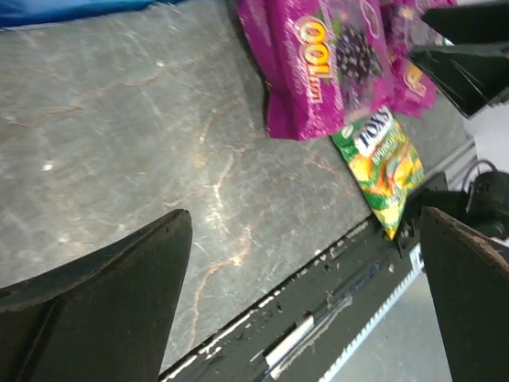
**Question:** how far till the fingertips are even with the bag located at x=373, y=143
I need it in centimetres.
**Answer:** 24.3

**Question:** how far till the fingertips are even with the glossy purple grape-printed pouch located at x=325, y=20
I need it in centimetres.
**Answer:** 22.5

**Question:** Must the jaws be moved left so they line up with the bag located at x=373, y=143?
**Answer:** Nope.

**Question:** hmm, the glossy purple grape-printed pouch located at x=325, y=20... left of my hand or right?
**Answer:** right

